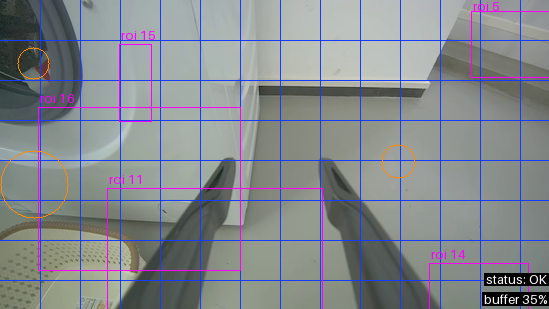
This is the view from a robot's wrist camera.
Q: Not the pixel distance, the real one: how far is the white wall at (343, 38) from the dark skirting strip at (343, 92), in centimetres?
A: 21.0
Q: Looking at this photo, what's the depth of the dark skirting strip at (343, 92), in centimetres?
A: 87.0
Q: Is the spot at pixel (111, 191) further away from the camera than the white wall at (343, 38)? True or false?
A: false
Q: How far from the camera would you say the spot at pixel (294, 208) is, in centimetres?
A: 54.3
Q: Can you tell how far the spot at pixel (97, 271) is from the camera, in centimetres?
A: 43.3
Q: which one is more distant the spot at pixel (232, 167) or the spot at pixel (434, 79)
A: spot at pixel (434, 79)
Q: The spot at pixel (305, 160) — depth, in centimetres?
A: 65.3
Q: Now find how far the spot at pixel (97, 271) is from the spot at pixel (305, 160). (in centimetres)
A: 57.3
